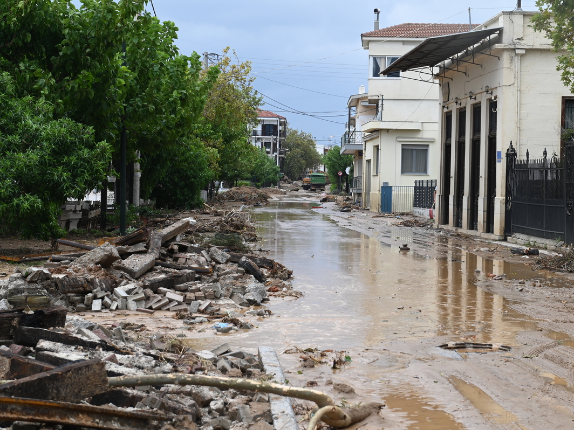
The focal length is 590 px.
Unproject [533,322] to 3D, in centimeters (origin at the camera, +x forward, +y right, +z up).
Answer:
(767, 324, -142)

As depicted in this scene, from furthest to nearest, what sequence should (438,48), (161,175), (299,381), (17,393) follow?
(161,175)
(438,48)
(299,381)
(17,393)

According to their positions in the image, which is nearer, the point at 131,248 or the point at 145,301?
the point at 145,301

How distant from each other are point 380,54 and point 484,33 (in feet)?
67.9

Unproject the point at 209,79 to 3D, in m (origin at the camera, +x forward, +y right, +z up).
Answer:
(19.33, -2.55, 4.44)

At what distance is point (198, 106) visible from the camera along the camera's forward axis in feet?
59.6

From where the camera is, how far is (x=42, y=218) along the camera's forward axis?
10.9m

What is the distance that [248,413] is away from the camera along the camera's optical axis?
4246 mm

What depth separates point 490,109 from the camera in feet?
68.2

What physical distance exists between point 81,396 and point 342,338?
12.0ft

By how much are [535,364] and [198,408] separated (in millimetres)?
3468

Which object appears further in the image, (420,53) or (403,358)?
(420,53)

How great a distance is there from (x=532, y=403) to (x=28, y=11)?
37.7ft

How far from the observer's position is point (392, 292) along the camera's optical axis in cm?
998

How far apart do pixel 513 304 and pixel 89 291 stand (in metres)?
6.26

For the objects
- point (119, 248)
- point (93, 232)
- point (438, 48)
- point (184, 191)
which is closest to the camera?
point (119, 248)

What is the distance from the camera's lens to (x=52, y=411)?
3.48 m

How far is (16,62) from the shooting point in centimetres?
1303

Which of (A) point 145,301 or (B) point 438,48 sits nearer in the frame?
(A) point 145,301

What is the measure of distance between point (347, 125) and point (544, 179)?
62.4 metres

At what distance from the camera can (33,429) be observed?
3.49 metres

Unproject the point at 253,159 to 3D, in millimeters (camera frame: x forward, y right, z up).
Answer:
(64351, -3674, 6035)

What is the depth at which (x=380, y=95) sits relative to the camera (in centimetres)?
3762
